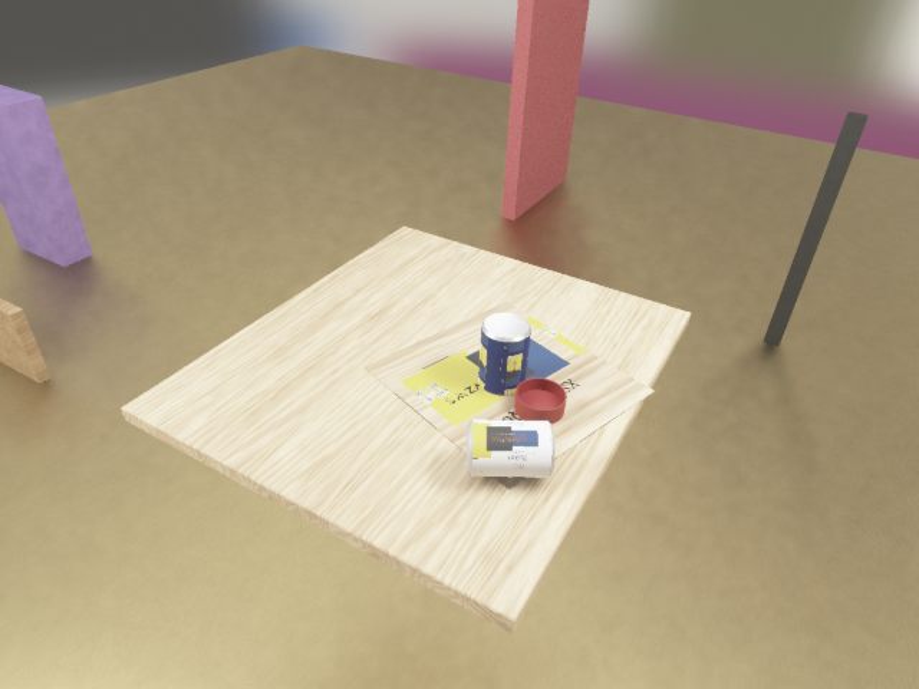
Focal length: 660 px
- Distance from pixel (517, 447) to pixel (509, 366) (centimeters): 17
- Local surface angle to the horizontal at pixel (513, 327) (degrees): 0
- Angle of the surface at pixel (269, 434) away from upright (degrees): 90
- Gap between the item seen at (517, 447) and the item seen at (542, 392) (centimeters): 5
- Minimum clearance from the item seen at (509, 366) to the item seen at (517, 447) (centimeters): 11
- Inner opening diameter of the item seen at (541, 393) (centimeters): 7
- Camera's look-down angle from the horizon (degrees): 36
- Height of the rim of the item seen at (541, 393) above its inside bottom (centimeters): 2
